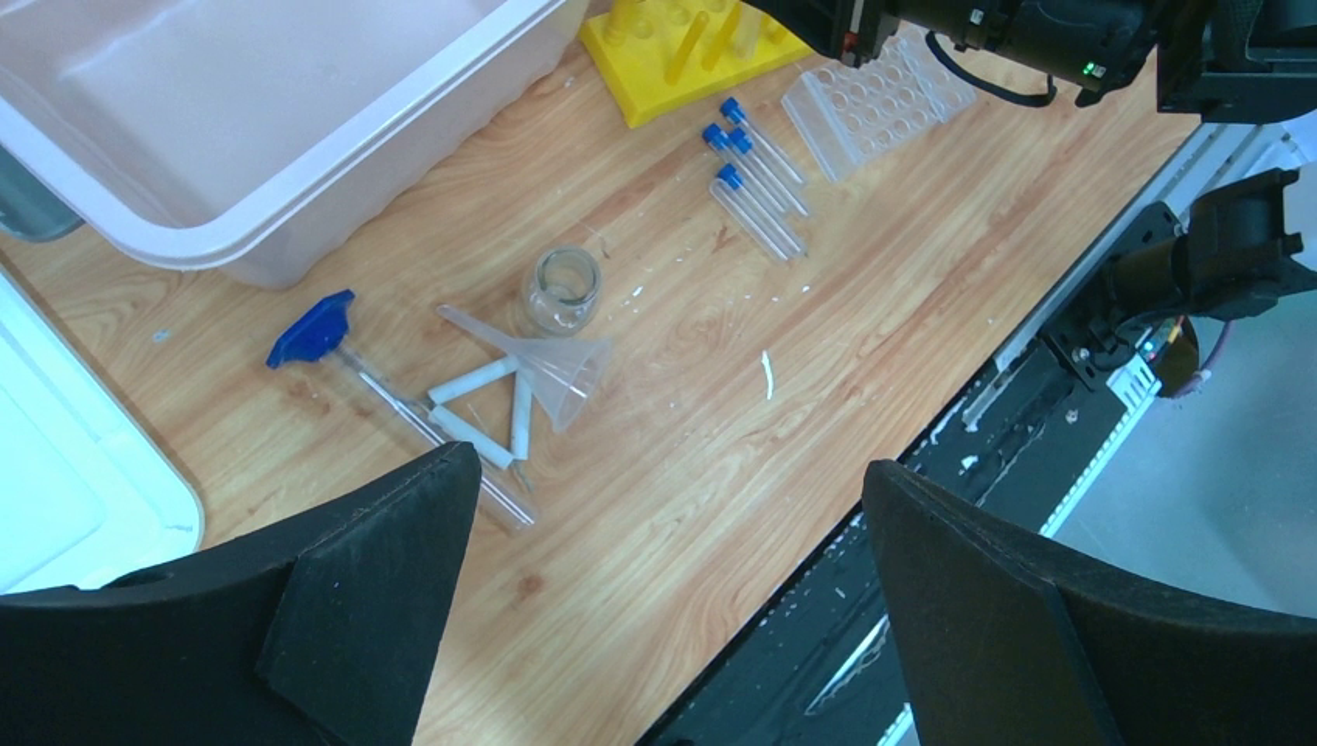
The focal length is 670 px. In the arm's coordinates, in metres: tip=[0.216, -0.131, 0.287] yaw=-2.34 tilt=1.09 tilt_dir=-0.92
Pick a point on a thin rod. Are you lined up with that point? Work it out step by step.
Thin rod: pixel (427, 428)
Going straight down, the gripper lands at: (548, 494)
Gap right in the image ≈ -0.073 m
Gap up in the image ≈ 0.037 m
Image right, in the arm's axes = (cos(yaw), sin(yaw)) = (cos(-2.34), sin(-2.34)) = (-0.696, -0.718)
Image up, in the arm's axes = (-sin(yaw), cos(yaw)) = (0.718, -0.696)
Move = gap right · image right + gap up · image up = -0.073 · (-0.696, -0.718) + 0.037 · (0.718, -0.696) = (0.077, 0.027) m
New position = tip + move = (0.216, -0.131) + (0.077, 0.027) = (0.293, -0.104) m
Distance to move = √(0.077² + 0.027²) = 0.082 m
Lined up (within 0.02 m)? 0.082 ≥ 0.02, so no
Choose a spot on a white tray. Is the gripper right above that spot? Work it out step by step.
White tray: pixel (70, 468)
Going straight down, the gripper lands at: (548, 494)
Gap right in the image ≈ -0.244 m
Gap up in the image ≈ 0.006 m
Image right, in the arm's axes = (cos(yaw), sin(yaw)) = (cos(-2.34), sin(-2.34)) = (-0.696, -0.718)
Image up, in the arm's axes = (-sin(yaw), cos(yaw)) = (0.718, -0.696)
Move = gap right · image right + gap up · image up = -0.244 · (-0.696, -0.718) + 0.006 · (0.718, -0.696) = (0.174, 0.171) m
New position = tip + move = (0.216, -0.131) + (0.174, 0.171) = (0.390, 0.040) m
Distance to move = √(0.174² + 0.171²) = 0.244 m
Lined up (within 0.02 m)? 0.244 ≥ 0.02, so no
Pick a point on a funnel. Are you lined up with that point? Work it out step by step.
Funnel: pixel (555, 373)
Going straight down, the gripper lands at: (548, 494)
Gap right in the image ≈ -0.002 m
Gap up in the image ≈ 0.071 m
Image right, in the arm's axes = (cos(yaw), sin(yaw)) = (cos(-2.34), sin(-2.34)) = (-0.696, -0.718)
Image up, in the arm's axes = (-sin(yaw), cos(yaw)) = (0.718, -0.696)
Move = gap right · image right + gap up · image up = -0.002 · (-0.696, -0.718) + 0.071 · (0.718, -0.696) = (0.052, -0.048) m
New position = tip + move = (0.216, -0.131) + (0.052, -0.048) = (0.268, -0.179) m
Distance to move = √(0.052² + (-0.048)²) = 0.071 m
Lined up (within 0.02 m)? 0.071 ≥ 0.02, so no
